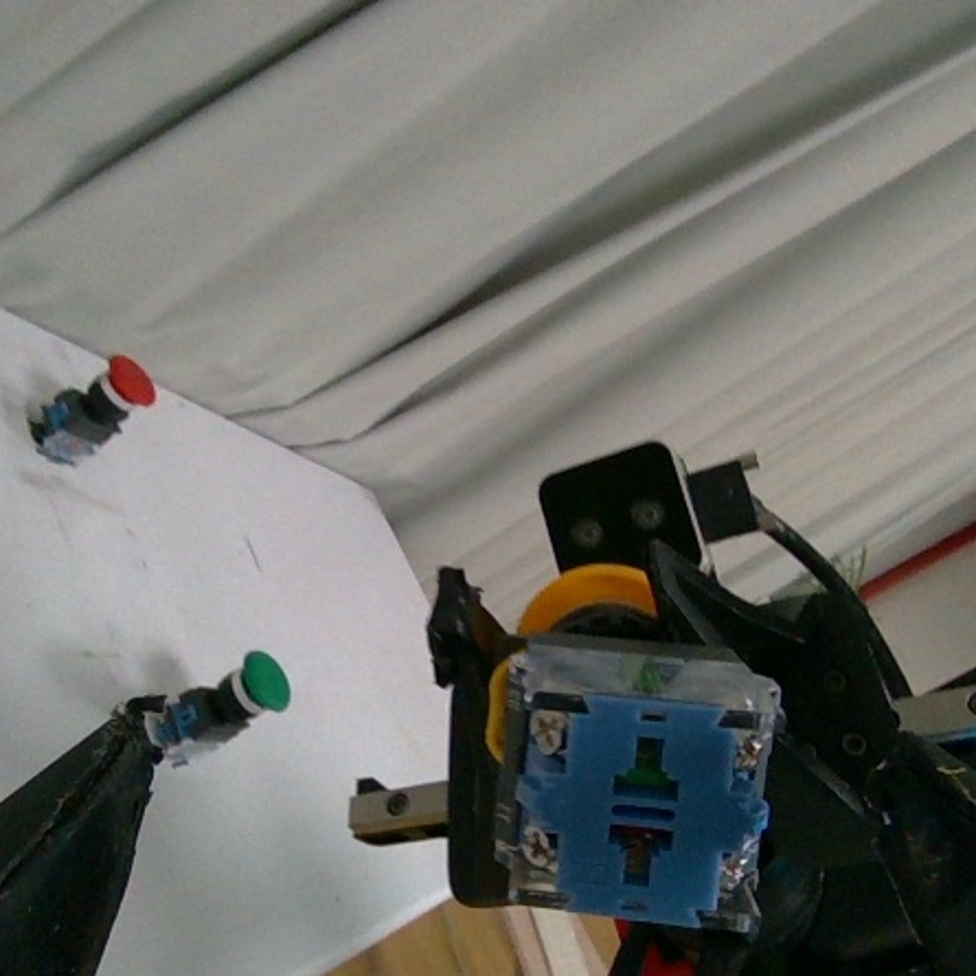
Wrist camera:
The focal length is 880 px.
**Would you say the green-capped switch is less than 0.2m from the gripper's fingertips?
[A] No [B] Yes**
A

